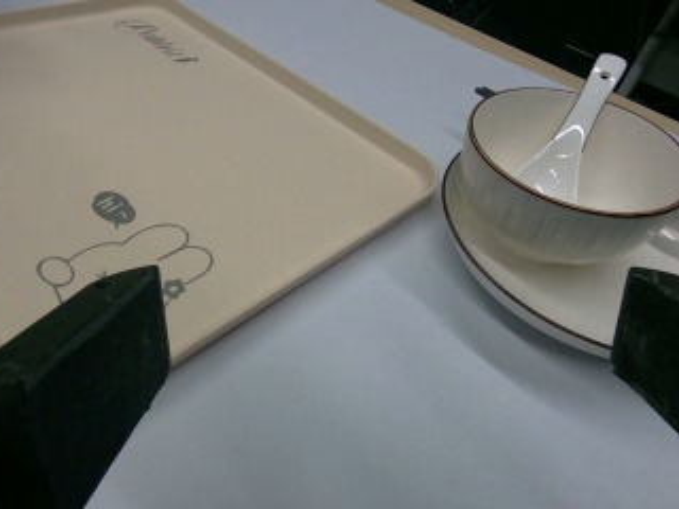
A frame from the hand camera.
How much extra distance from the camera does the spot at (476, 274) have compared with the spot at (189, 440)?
4.2 cm.

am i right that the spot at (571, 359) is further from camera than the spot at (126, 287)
Yes.

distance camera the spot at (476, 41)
51.4 cm.

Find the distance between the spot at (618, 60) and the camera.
26.7 cm.

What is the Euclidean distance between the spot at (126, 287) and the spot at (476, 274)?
18.0 cm.

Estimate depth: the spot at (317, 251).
25.7 cm.

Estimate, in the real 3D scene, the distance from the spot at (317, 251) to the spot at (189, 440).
11.5 cm.

